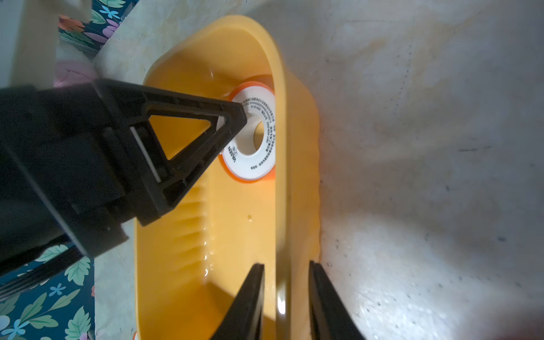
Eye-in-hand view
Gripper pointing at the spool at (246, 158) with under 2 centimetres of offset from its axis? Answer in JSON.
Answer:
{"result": false}
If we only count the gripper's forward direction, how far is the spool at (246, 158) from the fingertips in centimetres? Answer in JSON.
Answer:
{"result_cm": 6.6}
